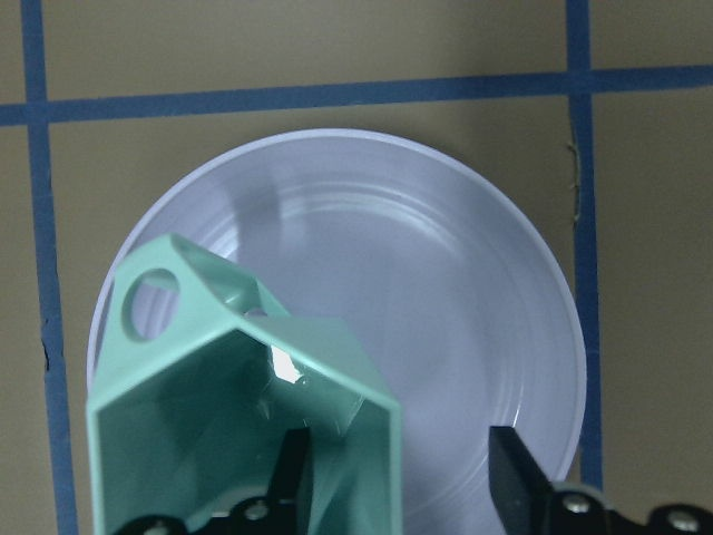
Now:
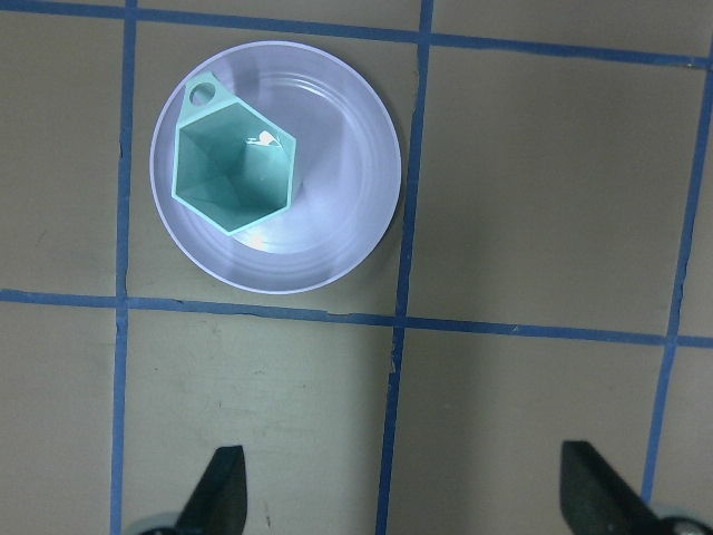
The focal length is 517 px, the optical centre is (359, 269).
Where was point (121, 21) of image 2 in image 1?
[23, 129]
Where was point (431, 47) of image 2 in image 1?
[594, 96]
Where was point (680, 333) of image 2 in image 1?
out of view
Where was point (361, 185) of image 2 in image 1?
[495, 374]
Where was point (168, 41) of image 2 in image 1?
[108, 153]
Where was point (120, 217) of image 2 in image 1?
[58, 475]
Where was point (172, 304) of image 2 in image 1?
out of view
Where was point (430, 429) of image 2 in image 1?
out of view
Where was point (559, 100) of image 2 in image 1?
out of view
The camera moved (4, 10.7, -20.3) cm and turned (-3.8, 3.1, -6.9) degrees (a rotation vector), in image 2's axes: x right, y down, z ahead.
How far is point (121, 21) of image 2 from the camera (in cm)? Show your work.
In image 1: (23, 129)
Lens distortion: small
With the camera's turn undone = (23, 129) rotated by (3.8, -3.1, 6.9) degrees = (-4, 41)
Disparity in x = -4 - 121 = -125 px
Pixels from centre = -4 - 359 = -363 px
Depth = (focal length * move right - pixels from centre * move ahead) / disparity = (517 * 4 - (-363) * (-20.3)) / (-125) = (2068 - 7368.9) / (-125) = -5300.9 / (-125) = 42.4 cm
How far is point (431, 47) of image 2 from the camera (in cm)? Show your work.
In image 1: (594, 96)
Lens distortion: small
With the camera's turn undone = (594, 96) rotated by (3.8, -3.1, 6.9) degrees = (587, 90)
Disparity in x = 587 - 431 = 156 px
Pixels from centre = 587 - 359 = 228 px
Depth = (focal length * move right - pixels from centre * move ahead) / disparity = (517 * 4 - 228 * (-20.3)) / 156 = (2068 - (-4628.4)) / 156 = 6696.4 / 156 = 42.9 cm
